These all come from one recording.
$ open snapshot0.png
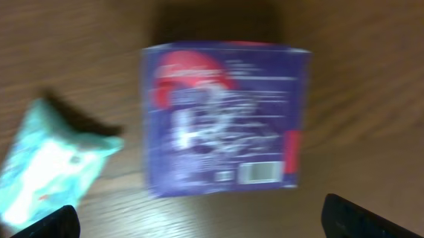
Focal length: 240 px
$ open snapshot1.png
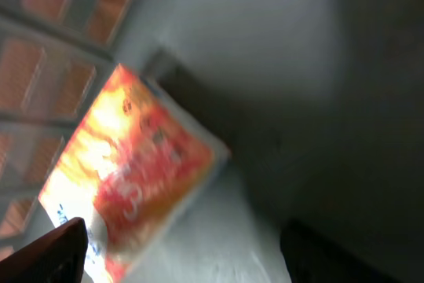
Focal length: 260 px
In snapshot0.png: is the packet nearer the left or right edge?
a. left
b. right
a.
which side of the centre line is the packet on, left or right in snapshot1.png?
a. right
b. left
b.
